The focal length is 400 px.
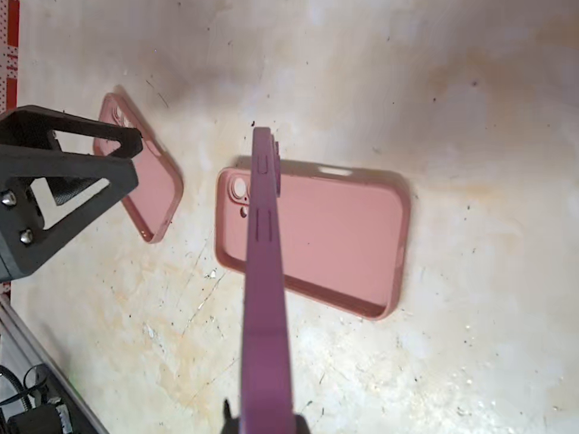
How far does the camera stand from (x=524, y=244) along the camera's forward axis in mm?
193

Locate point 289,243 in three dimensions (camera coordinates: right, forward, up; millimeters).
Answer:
(-1, 277, -18)

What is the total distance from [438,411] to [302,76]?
20.4cm

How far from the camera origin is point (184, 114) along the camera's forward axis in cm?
34.3

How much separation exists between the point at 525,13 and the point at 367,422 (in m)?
0.22

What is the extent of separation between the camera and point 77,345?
503 millimetres

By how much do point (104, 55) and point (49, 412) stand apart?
0.42 metres

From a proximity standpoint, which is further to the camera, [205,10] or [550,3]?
[205,10]

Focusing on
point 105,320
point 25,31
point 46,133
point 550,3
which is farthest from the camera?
point 25,31

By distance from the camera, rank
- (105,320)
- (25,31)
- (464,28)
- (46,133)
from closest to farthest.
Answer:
(464,28) < (46,133) < (105,320) < (25,31)

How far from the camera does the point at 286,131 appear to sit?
27.5 cm

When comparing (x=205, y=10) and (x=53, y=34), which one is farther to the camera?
(x=53, y=34)

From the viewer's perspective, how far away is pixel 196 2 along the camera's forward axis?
327 millimetres

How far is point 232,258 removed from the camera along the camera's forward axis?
31.3cm

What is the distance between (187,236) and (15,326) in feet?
1.67

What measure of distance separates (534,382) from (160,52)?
1.176 ft

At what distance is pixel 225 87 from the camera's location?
1.018ft

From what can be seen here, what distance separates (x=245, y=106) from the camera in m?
0.30

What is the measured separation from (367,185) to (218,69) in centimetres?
15.6

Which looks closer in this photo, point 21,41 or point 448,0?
point 448,0

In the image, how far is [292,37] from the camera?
0.883 feet

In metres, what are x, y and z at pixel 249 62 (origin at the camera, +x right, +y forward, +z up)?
(-0.030, 0.294, 0.106)

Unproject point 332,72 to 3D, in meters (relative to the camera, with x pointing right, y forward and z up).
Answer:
(0.026, 0.251, 0.083)
